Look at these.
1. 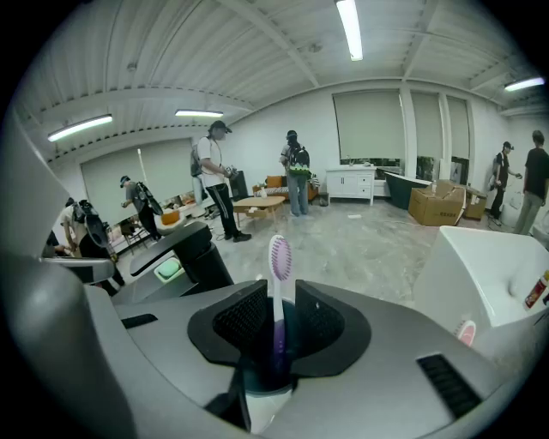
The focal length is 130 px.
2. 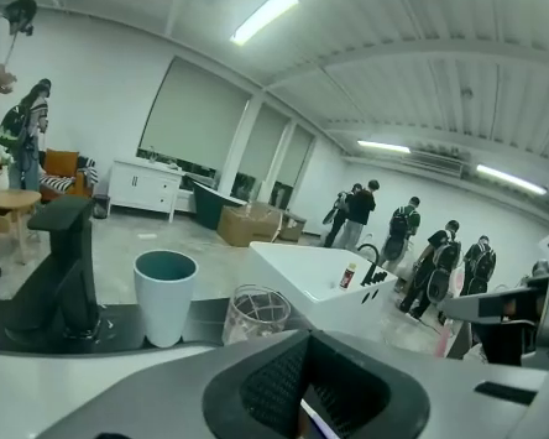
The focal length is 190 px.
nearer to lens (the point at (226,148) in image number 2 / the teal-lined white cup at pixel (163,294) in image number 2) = teal-lined white cup at pixel (163,294) in image number 2
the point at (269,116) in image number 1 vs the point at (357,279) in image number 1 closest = point at (357,279) in image number 1
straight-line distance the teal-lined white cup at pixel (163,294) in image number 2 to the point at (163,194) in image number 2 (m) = 2.87
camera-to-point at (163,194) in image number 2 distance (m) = 2.60
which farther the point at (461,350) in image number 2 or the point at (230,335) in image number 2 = point at (461,350) in image number 2
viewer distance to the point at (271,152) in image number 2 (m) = 4.01
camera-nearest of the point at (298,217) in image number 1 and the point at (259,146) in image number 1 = point at (298,217) in image number 1
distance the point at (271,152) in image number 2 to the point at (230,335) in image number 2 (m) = 4.11
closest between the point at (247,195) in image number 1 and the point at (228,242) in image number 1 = point at (228,242) in image number 1
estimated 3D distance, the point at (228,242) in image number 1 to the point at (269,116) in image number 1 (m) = 3.41
